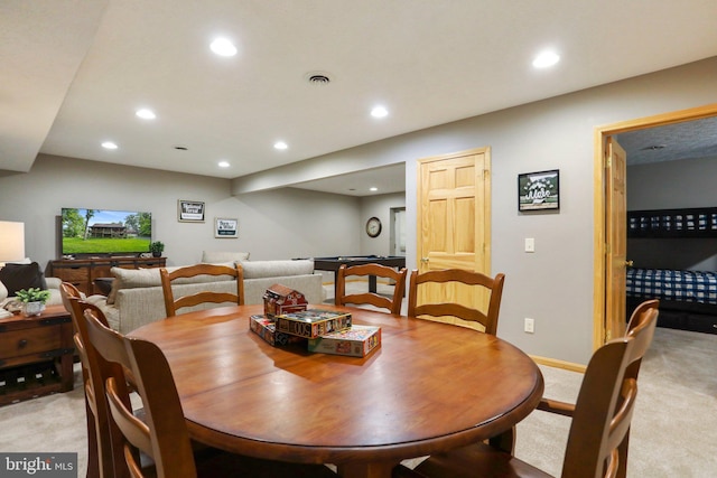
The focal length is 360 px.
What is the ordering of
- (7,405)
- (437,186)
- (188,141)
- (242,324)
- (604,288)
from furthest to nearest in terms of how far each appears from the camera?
(188,141)
(437,186)
(604,288)
(7,405)
(242,324)

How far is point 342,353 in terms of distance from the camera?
112 cm

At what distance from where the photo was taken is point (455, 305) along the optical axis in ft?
5.55

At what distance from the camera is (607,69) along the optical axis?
2660mm

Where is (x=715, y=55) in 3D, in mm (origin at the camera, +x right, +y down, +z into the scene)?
(2462, -1268, 2467)

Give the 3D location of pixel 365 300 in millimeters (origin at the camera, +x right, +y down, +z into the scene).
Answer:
(39, 334, 1936)

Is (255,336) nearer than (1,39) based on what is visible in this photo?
Yes

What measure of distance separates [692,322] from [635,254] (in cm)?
191

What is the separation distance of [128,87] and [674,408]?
4.70 metres

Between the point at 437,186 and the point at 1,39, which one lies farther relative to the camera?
the point at 437,186

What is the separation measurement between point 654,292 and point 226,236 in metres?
7.11

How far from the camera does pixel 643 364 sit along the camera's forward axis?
10.6 feet

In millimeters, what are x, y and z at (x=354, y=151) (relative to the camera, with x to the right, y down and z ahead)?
(-54, -1200, 4910)

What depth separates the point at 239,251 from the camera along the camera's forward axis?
751 cm

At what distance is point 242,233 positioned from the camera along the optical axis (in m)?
7.56

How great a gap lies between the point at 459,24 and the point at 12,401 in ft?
12.2

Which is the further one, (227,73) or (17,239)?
(17,239)

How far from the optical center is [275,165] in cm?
612

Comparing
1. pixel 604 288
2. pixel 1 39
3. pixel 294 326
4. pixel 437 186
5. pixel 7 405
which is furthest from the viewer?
pixel 437 186

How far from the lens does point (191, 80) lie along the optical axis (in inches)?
113

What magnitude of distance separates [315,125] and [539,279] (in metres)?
2.79

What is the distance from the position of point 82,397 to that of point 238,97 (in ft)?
8.66

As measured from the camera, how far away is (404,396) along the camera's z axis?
0.83 m
